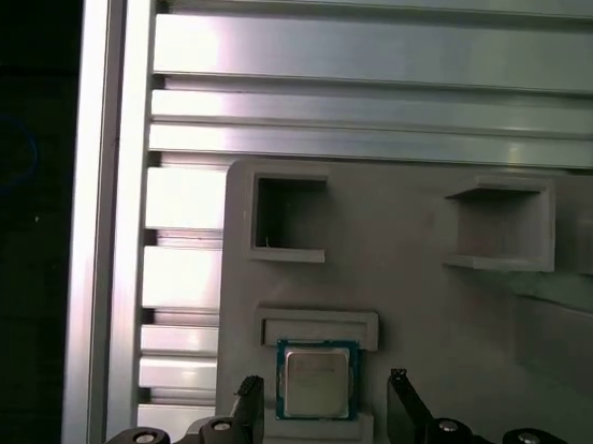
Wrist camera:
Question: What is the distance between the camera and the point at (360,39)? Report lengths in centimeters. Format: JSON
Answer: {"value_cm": 22}

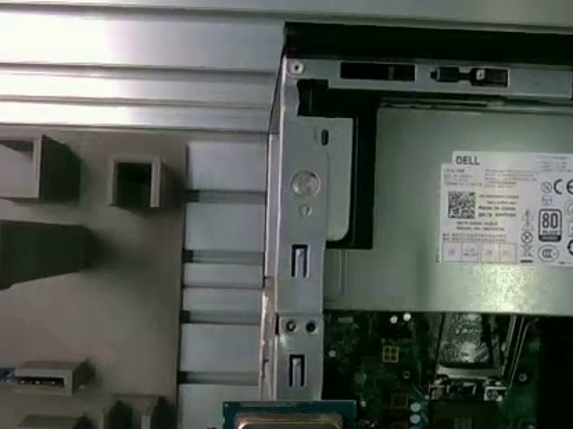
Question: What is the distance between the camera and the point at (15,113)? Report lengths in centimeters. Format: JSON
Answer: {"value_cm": 35}

